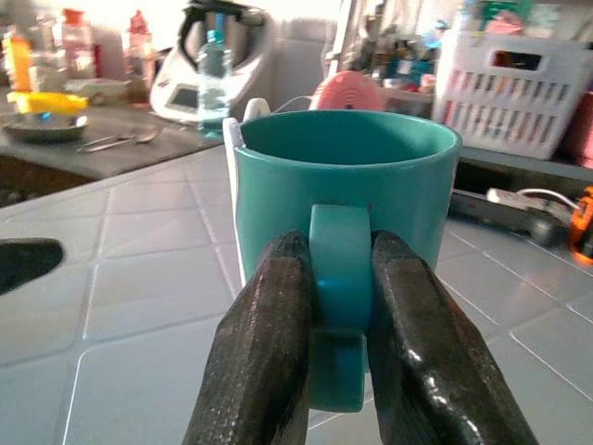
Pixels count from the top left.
Need the farther of the point at (52, 162) and the point at (96, 389) from the camera.
=> point at (52, 162)
What's the depth of the point at (221, 82) in this frame in millimeters? Roughly is fine. Digits only.
=> 822
How far does the camera sit from the point at (562, 374) in millimeters? Roughly is fine. Digits only.
=> 276
If you measured straight from the point at (422, 172) to the point at (206, 300) with a ruler, what would you get in millimeters? Roughly is fine. Digits only.
=> 237
What is the depth value of the point at (309, 179) in millimeters? Roughly is fine. Digits only.
=> 97
Does the point at (206, 300) lie beyond 500 mm of the camera? (yes/no)
=> no
